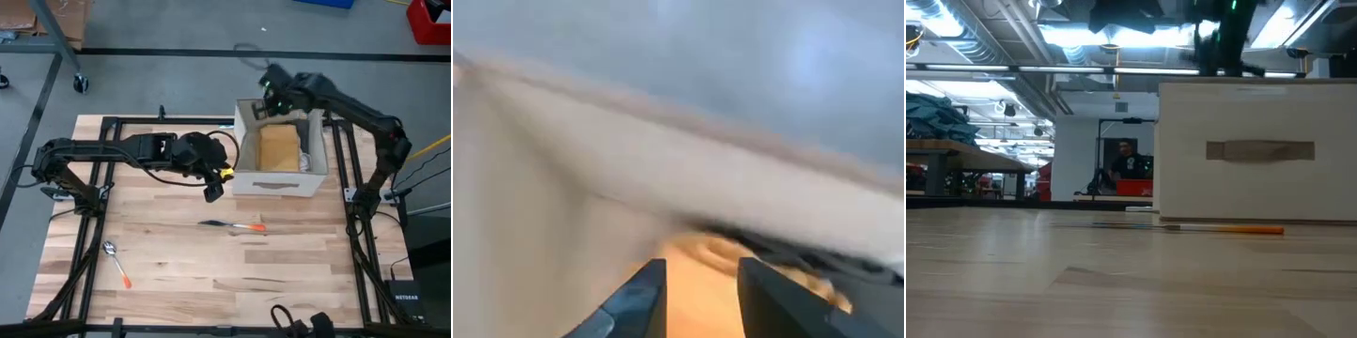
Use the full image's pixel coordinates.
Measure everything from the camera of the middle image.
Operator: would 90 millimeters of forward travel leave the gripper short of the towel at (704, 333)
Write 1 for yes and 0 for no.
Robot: 1
